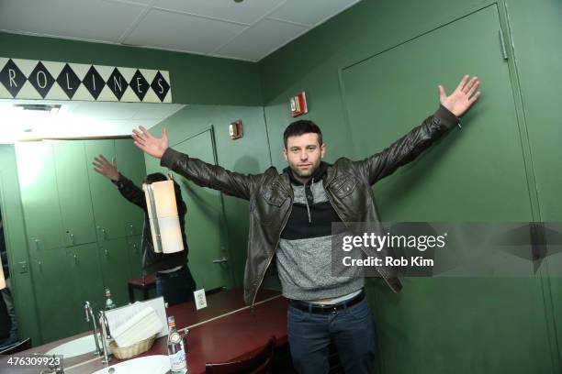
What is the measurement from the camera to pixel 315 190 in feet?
6.64

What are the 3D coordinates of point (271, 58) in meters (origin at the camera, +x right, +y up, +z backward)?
(-0.07, 1.00, -2.99)

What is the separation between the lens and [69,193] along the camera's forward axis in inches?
81.6

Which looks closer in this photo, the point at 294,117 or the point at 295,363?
the point at 295,363

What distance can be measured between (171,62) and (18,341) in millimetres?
1841

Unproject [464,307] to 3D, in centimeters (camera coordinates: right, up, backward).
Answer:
(97, -64, -205)

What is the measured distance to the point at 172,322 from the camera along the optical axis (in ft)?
6.49

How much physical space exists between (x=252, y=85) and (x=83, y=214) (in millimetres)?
1606

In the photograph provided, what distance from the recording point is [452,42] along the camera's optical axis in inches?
76.7

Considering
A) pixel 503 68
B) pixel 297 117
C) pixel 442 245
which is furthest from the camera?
pixel 297 117

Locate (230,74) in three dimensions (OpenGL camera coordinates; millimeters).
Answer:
(-389, 859, -2947)

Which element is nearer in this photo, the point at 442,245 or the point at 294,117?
the point at 442,245

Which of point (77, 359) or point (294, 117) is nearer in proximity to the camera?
point (77, 359)

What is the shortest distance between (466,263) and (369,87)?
114 centimetres

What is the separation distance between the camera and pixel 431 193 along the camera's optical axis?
2121 millimetres

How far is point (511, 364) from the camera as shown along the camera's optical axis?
1.89 metres

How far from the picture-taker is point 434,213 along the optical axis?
2.12m

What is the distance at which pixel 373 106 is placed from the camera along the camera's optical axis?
7.66 feet

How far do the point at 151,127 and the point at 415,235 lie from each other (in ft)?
5.68

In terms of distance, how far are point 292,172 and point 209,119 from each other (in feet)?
3.34

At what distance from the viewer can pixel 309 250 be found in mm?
1911

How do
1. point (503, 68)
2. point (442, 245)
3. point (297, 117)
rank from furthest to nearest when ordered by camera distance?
1. point (297, 117)
2. point (442, 245)
3. point (503, 68)

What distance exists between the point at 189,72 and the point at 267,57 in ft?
2.15
